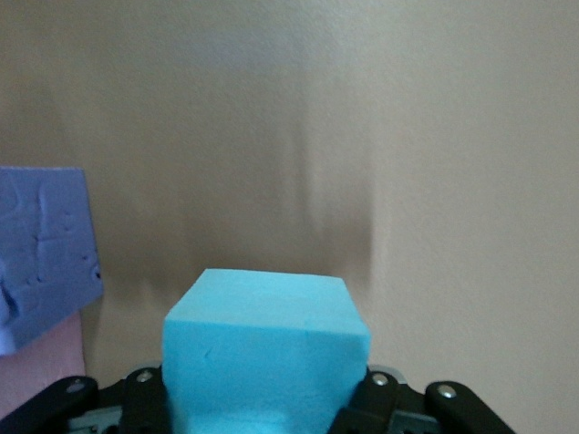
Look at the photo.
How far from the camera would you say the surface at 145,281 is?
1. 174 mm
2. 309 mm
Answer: 1
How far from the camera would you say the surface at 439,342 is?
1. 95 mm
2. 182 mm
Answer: 2
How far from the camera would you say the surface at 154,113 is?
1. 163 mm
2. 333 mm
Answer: 1
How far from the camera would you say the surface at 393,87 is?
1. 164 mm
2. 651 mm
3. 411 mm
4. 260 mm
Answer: 1
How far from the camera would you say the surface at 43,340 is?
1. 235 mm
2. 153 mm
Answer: 2
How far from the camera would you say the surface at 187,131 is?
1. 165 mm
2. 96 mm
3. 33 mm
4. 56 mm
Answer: 1
